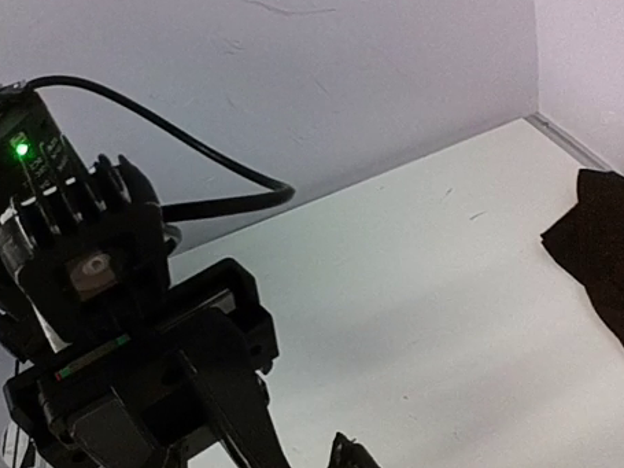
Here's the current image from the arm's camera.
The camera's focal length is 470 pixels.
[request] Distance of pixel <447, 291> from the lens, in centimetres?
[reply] 51.6 centimetres
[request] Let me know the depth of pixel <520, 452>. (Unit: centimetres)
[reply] 36.4 centimetres
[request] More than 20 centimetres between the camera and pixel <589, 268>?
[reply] yes
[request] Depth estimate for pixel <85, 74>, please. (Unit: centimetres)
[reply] 51.0 centimetres
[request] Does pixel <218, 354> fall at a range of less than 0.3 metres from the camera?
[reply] yes
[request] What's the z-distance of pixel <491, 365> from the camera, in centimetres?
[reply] 43.6 centimetres
